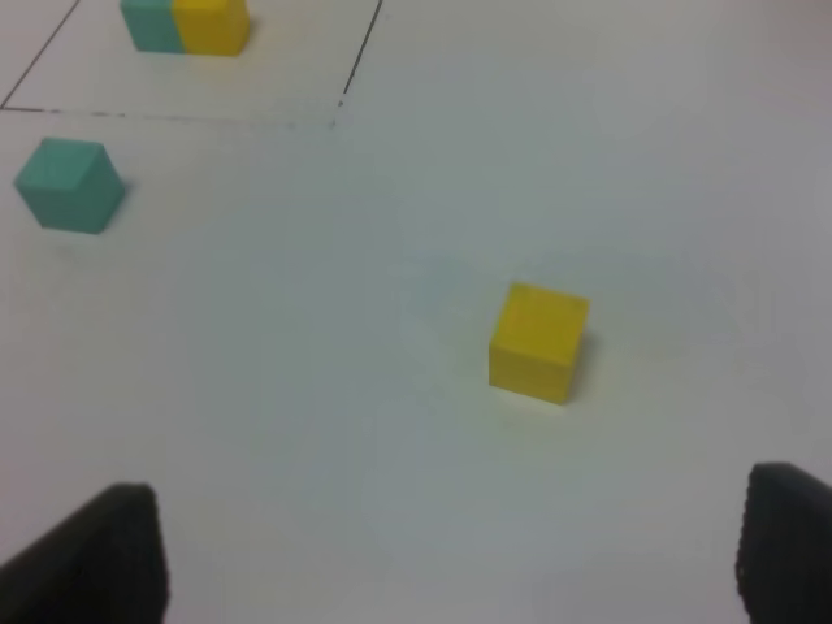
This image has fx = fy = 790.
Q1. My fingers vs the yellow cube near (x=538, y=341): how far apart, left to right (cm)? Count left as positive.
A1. -6.1

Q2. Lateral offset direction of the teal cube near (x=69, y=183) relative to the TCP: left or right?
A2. left

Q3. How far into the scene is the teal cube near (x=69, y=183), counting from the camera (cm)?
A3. 45.5

